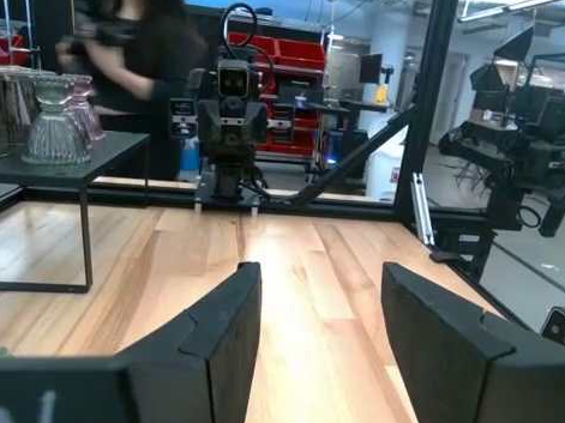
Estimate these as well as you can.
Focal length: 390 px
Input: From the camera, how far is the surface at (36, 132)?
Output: about 428 millimetres
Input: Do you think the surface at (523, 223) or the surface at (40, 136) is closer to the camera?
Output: the surface at (40, 136)
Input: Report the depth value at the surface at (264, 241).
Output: about 640 millimetres
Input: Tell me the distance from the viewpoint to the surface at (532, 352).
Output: about 58 millimetres
